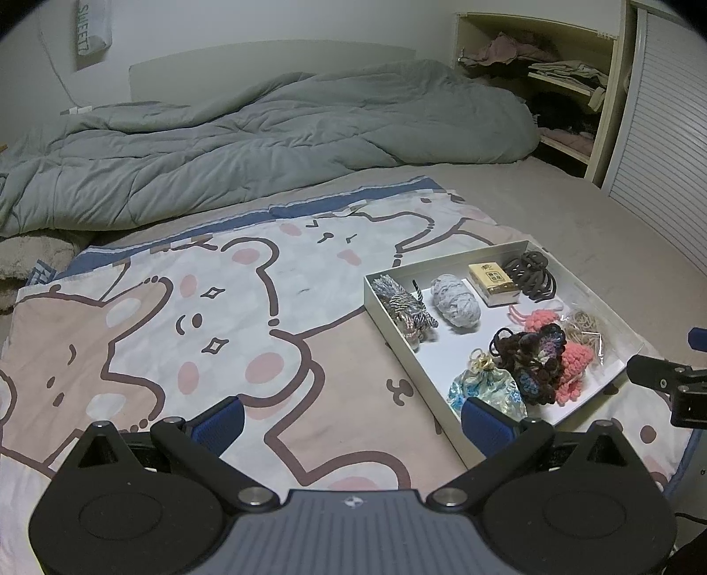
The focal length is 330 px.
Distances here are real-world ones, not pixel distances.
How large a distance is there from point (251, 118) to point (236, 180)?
1.027 ft

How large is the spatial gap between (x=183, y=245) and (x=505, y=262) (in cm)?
55.4

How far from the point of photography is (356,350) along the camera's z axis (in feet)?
1.29

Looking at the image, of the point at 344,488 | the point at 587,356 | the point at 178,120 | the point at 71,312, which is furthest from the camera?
the point at 178,120

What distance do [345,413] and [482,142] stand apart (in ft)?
3.31

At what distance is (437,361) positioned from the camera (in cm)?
38.2

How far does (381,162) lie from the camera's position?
83.5 centimetres

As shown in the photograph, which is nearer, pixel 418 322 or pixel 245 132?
pixel 418 322

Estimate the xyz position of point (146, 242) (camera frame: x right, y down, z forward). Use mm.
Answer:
(-438, -174, 585)

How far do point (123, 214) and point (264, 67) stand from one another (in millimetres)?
784

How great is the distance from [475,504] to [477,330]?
38.3 cm

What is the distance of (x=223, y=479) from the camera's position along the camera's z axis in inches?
2.59

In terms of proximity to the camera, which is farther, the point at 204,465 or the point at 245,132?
the point at 245,132

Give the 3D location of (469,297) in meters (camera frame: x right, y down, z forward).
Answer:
(0.147, -0.034, 0.401)

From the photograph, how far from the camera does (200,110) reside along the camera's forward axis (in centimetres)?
78.1

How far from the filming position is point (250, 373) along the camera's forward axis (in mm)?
359

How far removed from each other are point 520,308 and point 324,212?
40.3cm

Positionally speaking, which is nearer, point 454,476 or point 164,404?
point 454,476

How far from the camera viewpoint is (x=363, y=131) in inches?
30.92

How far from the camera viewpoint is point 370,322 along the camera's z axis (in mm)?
430

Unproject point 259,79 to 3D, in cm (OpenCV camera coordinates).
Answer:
(-33.5, -87.1, 90.6)

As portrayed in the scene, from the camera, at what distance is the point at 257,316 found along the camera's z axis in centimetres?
42.3

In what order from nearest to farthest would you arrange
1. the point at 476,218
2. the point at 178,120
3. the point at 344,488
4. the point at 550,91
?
the point at 344,488 < the point at 476,218 < the point at 178,120 < the point at 550,91
